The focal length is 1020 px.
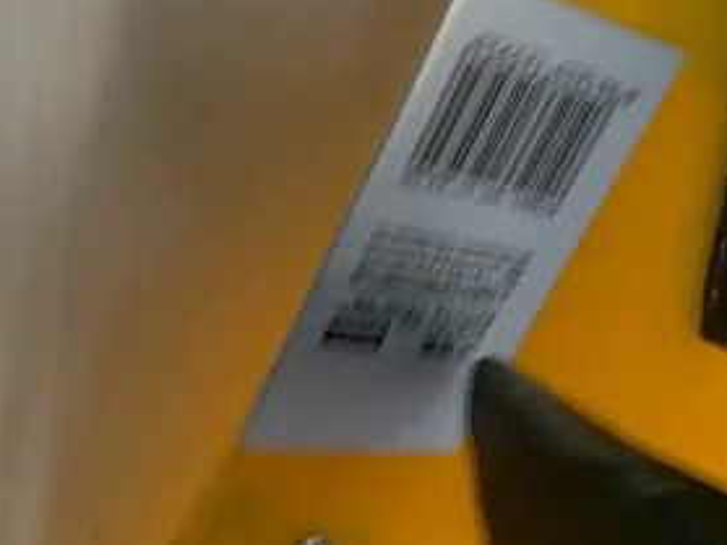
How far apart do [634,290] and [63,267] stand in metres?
0.12

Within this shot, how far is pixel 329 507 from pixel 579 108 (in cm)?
7.3

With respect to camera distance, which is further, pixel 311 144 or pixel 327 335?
pixel 311 144

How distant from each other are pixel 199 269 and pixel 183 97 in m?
0.04

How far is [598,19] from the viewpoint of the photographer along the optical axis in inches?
5.79

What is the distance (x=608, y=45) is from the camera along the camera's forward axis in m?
0.15

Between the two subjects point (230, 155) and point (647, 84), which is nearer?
point (647, 84)

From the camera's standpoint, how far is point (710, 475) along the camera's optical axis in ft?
0.66

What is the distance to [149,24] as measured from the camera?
0.22m

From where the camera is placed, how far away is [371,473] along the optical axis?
0.17m

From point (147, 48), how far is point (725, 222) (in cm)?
12.5

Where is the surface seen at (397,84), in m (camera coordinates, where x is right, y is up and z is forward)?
(0.008, 0.045, 0.246)

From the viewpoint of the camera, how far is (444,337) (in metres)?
0.16

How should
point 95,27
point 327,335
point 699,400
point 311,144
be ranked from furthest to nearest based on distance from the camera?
point 311,144, point 95,27, point 699,400, point 327,335

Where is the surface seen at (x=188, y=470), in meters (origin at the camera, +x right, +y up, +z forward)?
(-0.043, -0.048, 0.245)

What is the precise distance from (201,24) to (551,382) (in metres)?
0.11

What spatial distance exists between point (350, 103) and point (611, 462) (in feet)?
0.50

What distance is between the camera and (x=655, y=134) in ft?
0.54

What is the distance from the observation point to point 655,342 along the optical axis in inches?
7.28

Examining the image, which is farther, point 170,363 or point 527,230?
point 170,363

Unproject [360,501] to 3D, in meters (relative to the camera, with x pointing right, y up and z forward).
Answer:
(-0.001, -0.038, 0.169)

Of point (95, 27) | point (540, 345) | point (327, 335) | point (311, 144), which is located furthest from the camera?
point (311, 144)

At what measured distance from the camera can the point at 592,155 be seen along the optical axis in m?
0.16
